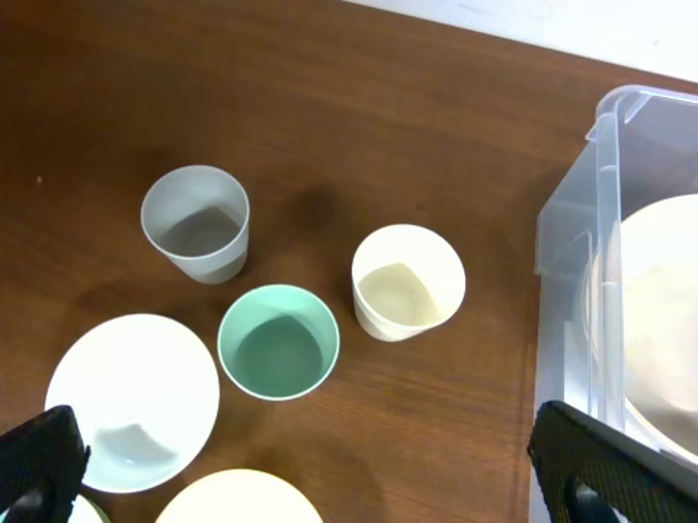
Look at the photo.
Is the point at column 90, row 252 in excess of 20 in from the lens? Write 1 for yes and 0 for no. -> 0
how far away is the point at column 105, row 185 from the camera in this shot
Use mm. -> 434 mm.
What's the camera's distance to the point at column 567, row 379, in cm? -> 34.9 cm.
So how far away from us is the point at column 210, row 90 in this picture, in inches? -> 19.2 in.
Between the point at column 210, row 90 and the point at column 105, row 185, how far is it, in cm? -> 14.7 cm.
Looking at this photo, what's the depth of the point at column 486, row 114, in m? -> 0.500 m.
